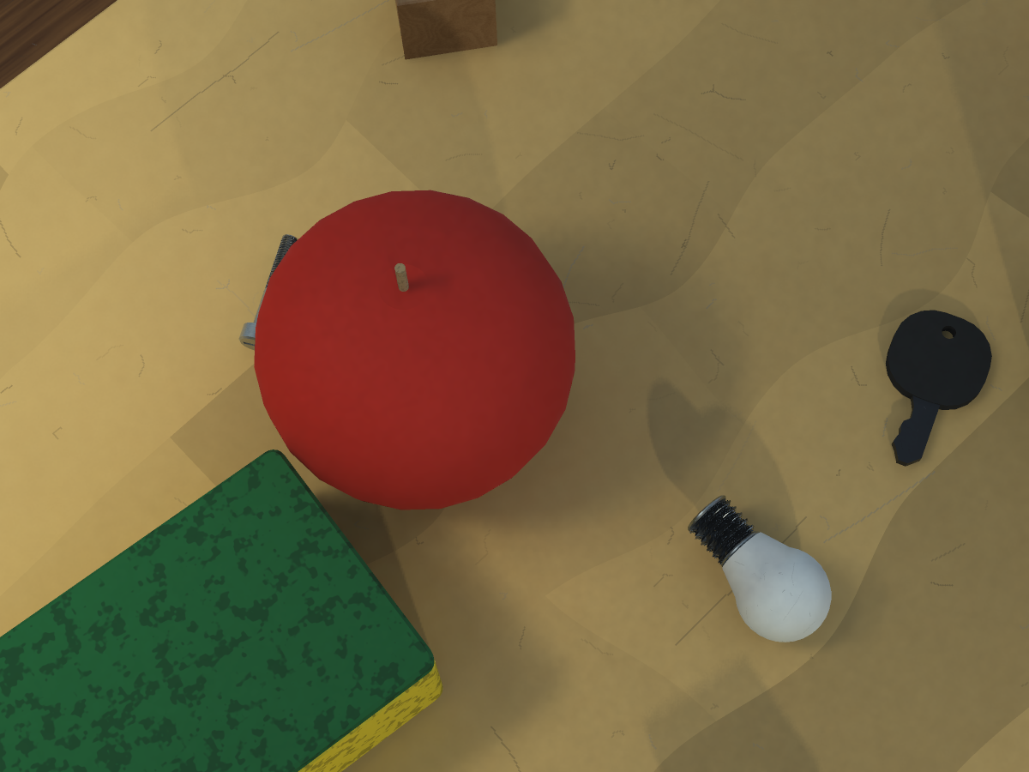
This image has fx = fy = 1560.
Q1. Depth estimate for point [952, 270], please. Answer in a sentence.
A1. The camera is 45.4 cm from point [952, 270].

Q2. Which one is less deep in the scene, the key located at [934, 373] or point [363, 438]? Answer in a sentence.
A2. Point [363, 438] is closer to the camera.

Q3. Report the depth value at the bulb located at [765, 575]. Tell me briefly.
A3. Maybe 39.8 cm.

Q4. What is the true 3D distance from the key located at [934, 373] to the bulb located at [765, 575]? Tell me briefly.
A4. ~8.5 cm

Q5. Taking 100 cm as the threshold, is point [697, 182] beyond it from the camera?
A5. No.

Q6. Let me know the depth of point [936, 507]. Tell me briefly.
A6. Approximately 42.7 cm.

